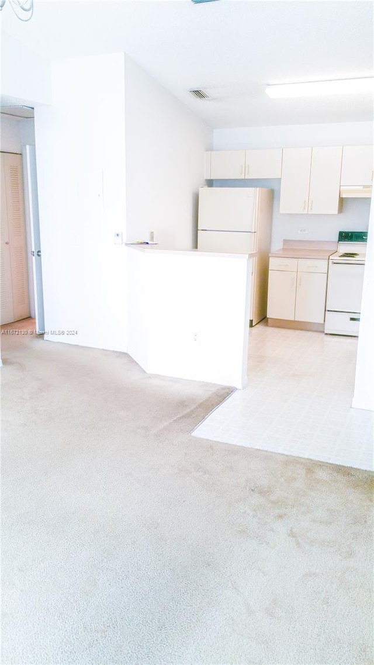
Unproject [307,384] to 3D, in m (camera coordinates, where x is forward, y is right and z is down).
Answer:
(4.02, 1.00, 0.43)

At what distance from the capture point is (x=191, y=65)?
412cm

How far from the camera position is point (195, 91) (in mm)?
4875

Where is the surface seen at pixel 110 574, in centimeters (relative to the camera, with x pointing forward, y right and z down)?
(186, -29, 93)

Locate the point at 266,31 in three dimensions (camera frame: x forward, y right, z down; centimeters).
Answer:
(341, 56, -211)

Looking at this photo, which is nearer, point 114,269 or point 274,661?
point 274,661

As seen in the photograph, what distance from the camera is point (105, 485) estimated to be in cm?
245

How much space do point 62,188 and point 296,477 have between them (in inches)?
137

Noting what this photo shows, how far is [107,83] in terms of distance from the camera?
4.18 meters

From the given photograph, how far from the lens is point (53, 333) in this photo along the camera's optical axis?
508 centimetres

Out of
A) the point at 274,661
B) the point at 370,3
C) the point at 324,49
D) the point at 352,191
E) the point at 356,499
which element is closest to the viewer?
the point at 274,661

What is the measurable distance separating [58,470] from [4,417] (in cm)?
83

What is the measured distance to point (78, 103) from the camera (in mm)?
4395

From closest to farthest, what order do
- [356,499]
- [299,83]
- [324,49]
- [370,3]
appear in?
[356,499] < [370,3] < [324,49] < [299,83]

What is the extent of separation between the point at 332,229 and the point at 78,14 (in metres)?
3.97

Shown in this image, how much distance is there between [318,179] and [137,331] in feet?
9.93

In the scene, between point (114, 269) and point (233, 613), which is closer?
point (233, 613)

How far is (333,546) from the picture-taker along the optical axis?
2.03 metres

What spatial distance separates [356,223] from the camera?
6035 millimetres

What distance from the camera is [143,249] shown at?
395 centimetres

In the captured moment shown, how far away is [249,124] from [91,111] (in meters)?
2.63

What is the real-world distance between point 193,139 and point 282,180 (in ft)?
3.89
